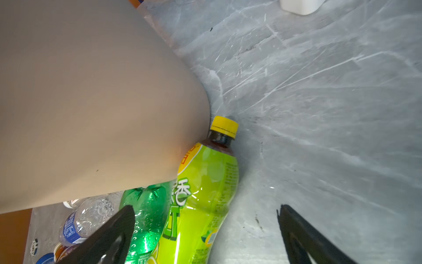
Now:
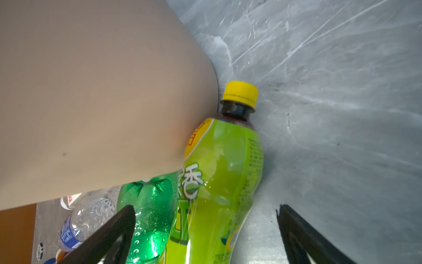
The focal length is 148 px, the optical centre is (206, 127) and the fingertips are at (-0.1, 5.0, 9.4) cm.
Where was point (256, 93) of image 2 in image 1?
[236, 127]
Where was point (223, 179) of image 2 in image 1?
[205, 192]
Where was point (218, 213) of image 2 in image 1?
[201, 217]
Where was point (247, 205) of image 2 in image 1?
[222, 212]
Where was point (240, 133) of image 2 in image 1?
[220, 158]
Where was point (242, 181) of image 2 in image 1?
[219, 194]
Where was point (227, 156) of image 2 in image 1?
[209, 175]
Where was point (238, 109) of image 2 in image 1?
[221, 139]
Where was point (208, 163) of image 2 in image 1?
[195, 179]
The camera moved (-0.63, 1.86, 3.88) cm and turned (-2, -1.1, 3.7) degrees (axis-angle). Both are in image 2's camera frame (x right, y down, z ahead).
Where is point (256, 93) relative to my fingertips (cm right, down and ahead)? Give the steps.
In image 1: (236, 127)
Lens distortion: small, but non-square pixels can throw off triangulation
Depth ≈ 12.7 cm
Right of the camera = (x - centre x) · depth / focal length = (256 - 206) · 12.7 / 148 = 4.3 cm
Down from the camera = (y - centre y) · depth / focal length = (93 - 127) · 12.7 / 148 = -2.9 cm
Offset = (right, down, depth) - fingertips = (4.3, -2.9, 12.7) - (-0.1, 5.0, 9.4) = (4.4, -7.9, 3.3) cm
Would closing now pinch that exact spot? no
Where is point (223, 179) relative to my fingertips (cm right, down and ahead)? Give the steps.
In image 1: (205, 192)
Lens distortion: small
Without the rotation = (205, 192) rotated by (2, 1.1, -3.7) degrees = (212, 186)
Parallax in x = 212 - 223 = -11 px
Pixels from centre = 212 - 206 = 6 px
Depth = (focal length · move right - pixels from centre · move ahead) / parallax = (148 · (-0.63) - 6 · 3.88) / (-11) = (-93.24 - 23.28) / (-11) = -116.52 / (-11) = 10.6 cm
Right of the camera ≈ 1.2 cm
Down from the camera ≈ 3.4 cm
Offset = (right, down, depth) - fingertips = (1.2, 3.4, 10.6) - (-0.1, 5.0, 9.4) = (1.3, -1.6, 1.2) cm
Would closing now pinch that exact spot? no
